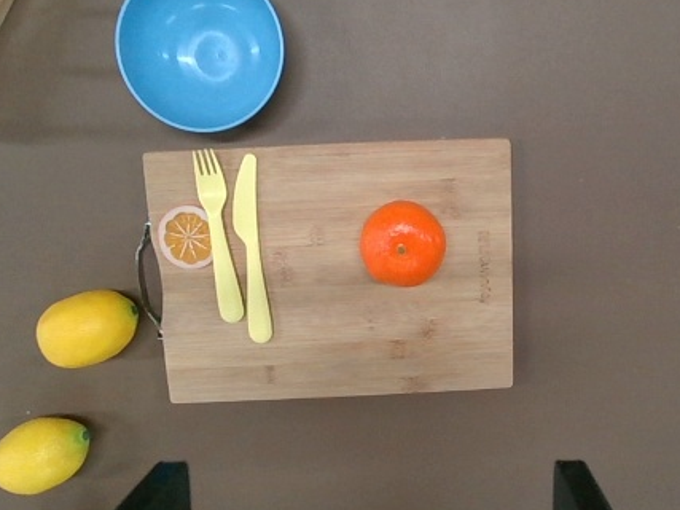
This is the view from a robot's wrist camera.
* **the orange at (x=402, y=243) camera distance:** 50.9 cm
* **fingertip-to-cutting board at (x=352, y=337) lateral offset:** Left by 4.7 cm
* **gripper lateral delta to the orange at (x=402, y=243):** Right by 0.1 cm
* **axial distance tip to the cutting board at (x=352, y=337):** 41.2 cm
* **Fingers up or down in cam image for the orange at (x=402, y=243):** Up
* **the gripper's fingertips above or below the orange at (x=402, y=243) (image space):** Below
